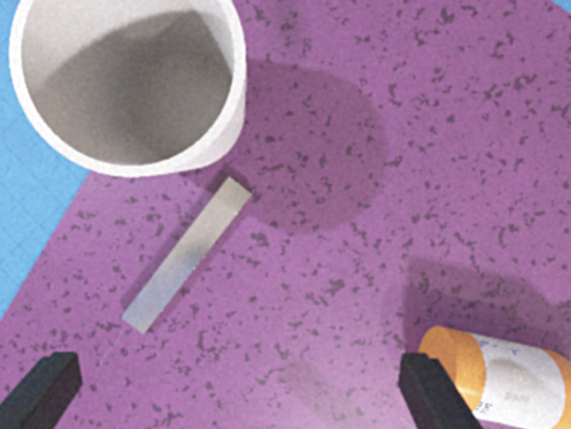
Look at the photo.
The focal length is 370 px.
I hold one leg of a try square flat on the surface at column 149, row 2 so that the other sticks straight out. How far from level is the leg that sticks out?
roughly 4°
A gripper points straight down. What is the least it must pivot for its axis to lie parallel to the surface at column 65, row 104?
roughly 3°
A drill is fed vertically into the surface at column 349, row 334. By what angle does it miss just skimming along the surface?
roughly 90°
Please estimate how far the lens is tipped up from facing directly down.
roughly 6°
